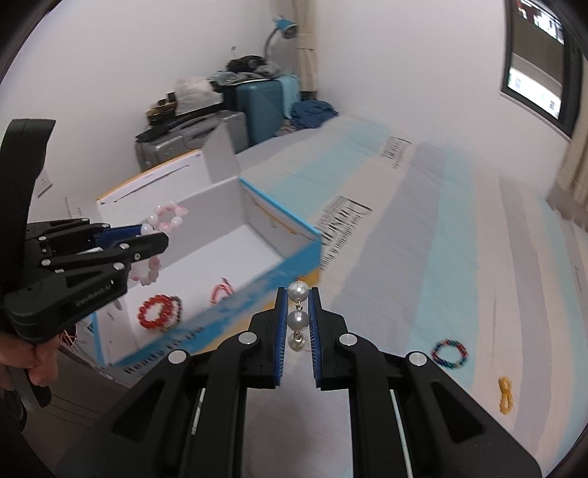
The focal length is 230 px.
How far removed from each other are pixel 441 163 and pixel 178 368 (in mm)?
1054

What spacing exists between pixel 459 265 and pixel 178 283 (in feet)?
2.007

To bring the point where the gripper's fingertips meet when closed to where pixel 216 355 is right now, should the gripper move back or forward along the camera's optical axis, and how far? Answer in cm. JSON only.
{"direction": "back", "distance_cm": 6.5}

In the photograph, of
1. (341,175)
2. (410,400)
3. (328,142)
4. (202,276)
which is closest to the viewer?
(410,400)

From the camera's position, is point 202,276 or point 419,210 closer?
point 202,276

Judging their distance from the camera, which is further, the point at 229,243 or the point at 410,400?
the point at 229,243

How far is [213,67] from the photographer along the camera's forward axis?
2.636ft

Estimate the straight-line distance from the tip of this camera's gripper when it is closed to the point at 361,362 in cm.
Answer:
7.0

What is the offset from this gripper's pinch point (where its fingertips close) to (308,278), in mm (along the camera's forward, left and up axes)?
(218, -12, -23)

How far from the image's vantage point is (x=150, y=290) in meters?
0.370

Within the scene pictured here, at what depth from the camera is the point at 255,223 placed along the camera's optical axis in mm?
467

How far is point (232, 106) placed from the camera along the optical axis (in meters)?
0.871

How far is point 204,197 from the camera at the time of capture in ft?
1.322

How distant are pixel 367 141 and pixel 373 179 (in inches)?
12.47

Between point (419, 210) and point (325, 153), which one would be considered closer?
point (419, 210)

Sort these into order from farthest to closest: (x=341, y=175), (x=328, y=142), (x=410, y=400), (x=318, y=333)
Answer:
(x=328, y=142) > (x=341, y=175) > (x=318, y=333) > (x=410, y=400)

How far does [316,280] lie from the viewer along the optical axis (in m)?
0.374

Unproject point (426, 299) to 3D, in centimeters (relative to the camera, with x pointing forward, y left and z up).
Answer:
(37.3, -24.1, -11.3)

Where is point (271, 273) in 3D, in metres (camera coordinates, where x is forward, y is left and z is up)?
(0.268, 0.035, -0.040)

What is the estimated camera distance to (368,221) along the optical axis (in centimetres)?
54.1

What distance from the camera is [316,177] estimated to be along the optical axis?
0.691 meters

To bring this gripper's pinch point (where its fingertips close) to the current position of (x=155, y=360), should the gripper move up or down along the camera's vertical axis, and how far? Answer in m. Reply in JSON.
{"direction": "down", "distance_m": 0.110}

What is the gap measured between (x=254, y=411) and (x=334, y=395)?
0.365 ft

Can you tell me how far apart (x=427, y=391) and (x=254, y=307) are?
0.865 feet

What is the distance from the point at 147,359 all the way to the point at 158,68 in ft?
3.440

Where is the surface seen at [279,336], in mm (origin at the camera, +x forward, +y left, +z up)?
(79, 7, -36)

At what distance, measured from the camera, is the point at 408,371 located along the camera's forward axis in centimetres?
5.7
